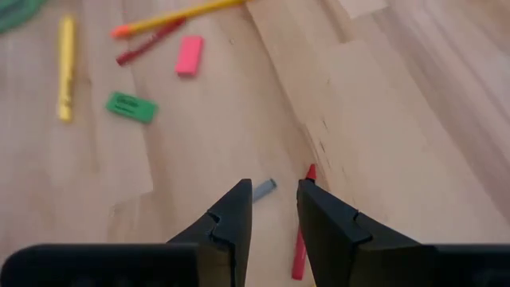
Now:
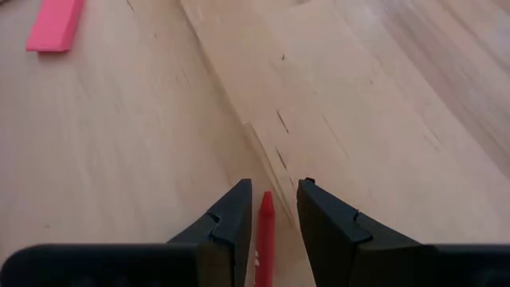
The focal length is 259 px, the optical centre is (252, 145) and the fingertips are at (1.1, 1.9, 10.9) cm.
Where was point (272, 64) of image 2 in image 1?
[321, 85]
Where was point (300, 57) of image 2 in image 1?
[340, 80]
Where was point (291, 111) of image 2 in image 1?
[331, 117]
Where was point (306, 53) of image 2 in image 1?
[345, 78]
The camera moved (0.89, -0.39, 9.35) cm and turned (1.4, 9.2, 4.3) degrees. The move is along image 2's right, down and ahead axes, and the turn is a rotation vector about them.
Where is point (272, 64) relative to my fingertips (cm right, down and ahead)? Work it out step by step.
Same point in image 1: (321, 85)
Lens distortion: small
With the camera's turn undone = (321, 85) rotated by (-1.4, -9.2, -4.3) degrees = (273, 90)
Shift in y = 90 - 64 = 26 px
Pixels from centre = 90 - 145 = -55 px
Depth = (focal length * move down - pixels from centre * move ahead) / shift = (259 * (-0.39) - (-55) * 9.35) / 26 = (-101.01 - (-514.25)) / 26 = 413.24 / 26 = 15.9 cm
Right of the camera = (x - centre x) * depth / focal length = (272 - 252) * 15.9 / 259 = 1.2 cm
Down from the camera = (y - centre y) * depth / focal length = (64 - 145) * 15.9 / 259 = -5.0 cm
Offset = (right, down, depth) - fingertips = (1.2, -5.0, 15.9) - (1.1, 1.9, 10.9) = (0.1, -6.9, 5.0) cm
Between the fingers? no
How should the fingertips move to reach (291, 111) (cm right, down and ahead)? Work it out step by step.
Same point in image 1: (331, 117)
Lens distortion: small
With the camera's turn undone = (331, 117) rotated by (-1.4, -9.2, -4.3) degrees = (285, 120)
Shift in y = 120 - 111 = 9 px, too small to triangulate
Depth ~ 14.5 cm
Right of the camera = (x - centre x) * depth / focal length = (291 - 252) * 14.5 / 259 = 2.2 cm
Down from the camera = (y - centre y) * depth / focal length = (111 - 145) * 14.5 / 259 = -1.9 cm
Offset = (right, down, depth) - fingertips = (2.2, -1.9, 14.5) - (1.1, 1.9, 10.9) = (1.1, -3.8, 3.6) cm
Between the fingers? no
